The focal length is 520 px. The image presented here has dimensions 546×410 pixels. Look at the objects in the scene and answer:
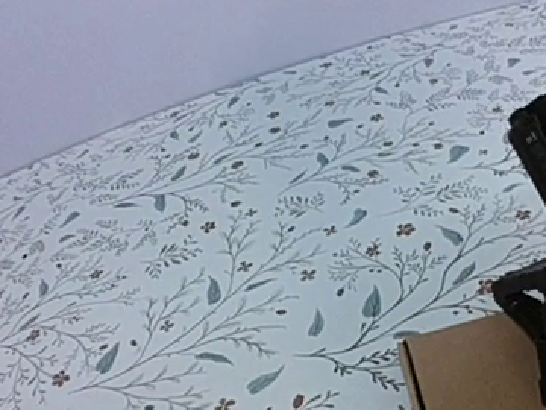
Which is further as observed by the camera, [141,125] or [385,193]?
[141,125]

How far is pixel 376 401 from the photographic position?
1.052 ft

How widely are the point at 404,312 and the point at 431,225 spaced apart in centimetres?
9.6

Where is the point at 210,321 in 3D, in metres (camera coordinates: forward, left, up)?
(0.422, 0.053, -0.096)

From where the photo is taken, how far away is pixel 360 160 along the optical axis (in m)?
0.538

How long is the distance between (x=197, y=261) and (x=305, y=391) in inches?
7.25

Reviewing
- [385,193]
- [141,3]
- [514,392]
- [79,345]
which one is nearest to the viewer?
[514,392]

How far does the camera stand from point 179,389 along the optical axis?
1.226ft

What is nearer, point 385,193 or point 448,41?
point 385,193

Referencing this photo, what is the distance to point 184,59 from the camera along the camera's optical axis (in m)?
0.754

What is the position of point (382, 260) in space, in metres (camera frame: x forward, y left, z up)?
(0.417, -0.090, -0.046)

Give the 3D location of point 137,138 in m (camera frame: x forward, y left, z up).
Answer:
(0.736, 0.199, 0.095)

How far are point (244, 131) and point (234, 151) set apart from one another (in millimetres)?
44

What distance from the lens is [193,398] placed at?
1.196 feet

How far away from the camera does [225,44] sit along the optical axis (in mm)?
752

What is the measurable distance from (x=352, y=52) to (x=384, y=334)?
1.729ft

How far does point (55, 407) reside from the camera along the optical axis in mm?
390

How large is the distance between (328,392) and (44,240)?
0.416 m

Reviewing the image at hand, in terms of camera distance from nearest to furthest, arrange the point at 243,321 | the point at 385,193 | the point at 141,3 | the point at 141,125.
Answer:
1. the point at 243,321
2. the point at 385,193
3. the point at 141,3
4. the point at 141,125

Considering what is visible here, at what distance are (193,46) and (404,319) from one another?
21.29 inches

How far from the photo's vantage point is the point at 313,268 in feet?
1.427

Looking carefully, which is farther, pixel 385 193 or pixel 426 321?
pixel 385 193

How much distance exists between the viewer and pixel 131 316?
452 mm
